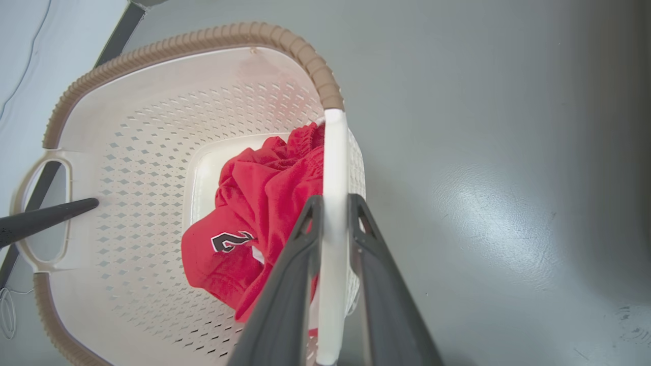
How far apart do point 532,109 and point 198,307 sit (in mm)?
355

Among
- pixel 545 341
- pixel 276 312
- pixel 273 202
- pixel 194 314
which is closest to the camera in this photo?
pixel 276 312

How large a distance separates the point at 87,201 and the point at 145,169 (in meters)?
0.063

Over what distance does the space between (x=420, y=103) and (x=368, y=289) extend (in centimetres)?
20.7

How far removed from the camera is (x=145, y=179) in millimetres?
284

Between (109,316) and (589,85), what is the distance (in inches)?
17.71

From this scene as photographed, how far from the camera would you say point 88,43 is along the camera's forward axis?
464 millimetres

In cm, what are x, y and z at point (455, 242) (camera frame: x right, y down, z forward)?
(11.1, 5.0, 20.8)

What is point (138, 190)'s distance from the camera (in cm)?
28.0

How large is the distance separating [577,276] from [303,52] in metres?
0.244

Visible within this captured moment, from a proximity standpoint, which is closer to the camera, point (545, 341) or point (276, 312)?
point (276, 312)

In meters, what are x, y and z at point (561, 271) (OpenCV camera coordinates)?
(0.178, 0.066, 0.180)

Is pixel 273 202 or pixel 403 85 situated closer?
pixel 273 202

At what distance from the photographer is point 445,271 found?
20.9 cm

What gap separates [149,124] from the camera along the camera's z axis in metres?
0.259

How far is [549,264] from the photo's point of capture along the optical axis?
18.3cm

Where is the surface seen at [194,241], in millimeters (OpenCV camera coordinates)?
(-98, 44, 188)

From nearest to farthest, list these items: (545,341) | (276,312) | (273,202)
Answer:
(276,312)
(273,202)
(545,341)

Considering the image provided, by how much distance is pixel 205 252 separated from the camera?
0.183m

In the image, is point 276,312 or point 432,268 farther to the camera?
point 432,268

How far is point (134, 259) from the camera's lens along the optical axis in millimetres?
271

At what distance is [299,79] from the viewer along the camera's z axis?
16.0 centimetres

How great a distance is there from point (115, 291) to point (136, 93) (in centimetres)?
19.4
